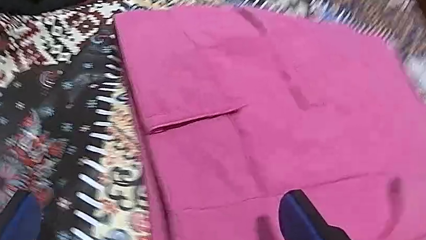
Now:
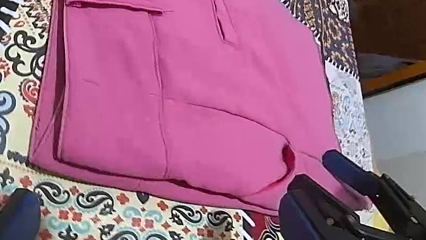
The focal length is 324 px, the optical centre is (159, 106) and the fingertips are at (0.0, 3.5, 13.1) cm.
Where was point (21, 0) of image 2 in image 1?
[104, 135]
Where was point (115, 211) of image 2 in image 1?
out of view
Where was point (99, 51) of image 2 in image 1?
[193, 173]
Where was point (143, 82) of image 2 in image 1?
[241, 188]
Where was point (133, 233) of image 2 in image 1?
out of view
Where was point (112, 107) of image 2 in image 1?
[219, 218]
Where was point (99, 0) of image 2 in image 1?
[178, 119]
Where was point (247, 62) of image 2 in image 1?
[331, 116]
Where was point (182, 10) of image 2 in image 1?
[256, 94]
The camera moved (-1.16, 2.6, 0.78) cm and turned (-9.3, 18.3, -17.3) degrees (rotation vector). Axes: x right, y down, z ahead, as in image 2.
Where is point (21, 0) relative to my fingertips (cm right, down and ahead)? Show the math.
Match in image 1: (104, 135)
Lens distortion: too large to triangulate
Estimated depth ≈ 15.6 cm
Right of the camera ≈ -7.5 cm
Down from the camera ≈ -5.7 cm
Offset = (right, down, depth) - fingertips = (-7.5, -5.7, 15.6) - (0.0, 3.5, 13.1) = (-7.5, -9.2, 2.5) cm
Is that point where the fingertips would close? no
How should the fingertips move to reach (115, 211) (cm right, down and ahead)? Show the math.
Match in image 1: out of view, so can't triangulate
Estimated depth ≈ 12.4 cm
Right of the camera ≈ -1.8 cm
Down from the camera ≈ 4.2 cm
Offset = (right, down, depth) - fingertips = (-1.8, 4.2, 12.4) - (0.0, 3.5, 13.1) = (-1.8, 0.7, -0.7) cm
Is that point where the fingertips would close? yes
